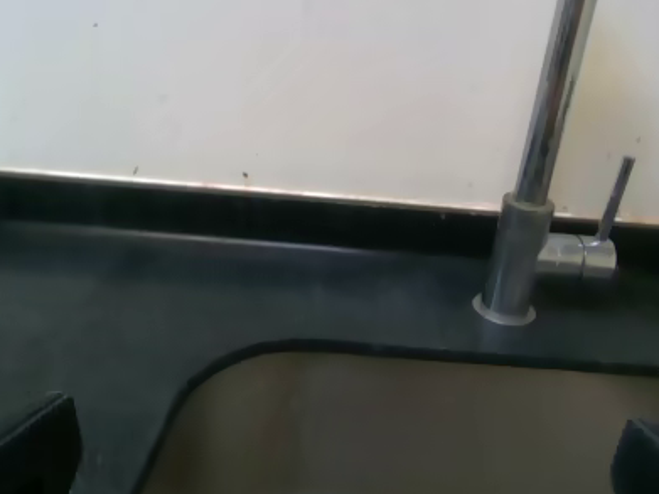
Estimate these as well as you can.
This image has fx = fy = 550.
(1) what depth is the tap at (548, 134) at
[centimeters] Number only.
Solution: 35.2
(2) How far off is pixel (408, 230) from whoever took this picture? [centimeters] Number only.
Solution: 47.7
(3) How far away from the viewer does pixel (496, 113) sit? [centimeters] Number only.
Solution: 44.8
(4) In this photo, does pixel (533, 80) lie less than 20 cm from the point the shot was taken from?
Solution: No.
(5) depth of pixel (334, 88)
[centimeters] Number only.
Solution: 44.6
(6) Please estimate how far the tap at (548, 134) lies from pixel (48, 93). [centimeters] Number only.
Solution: 39.4
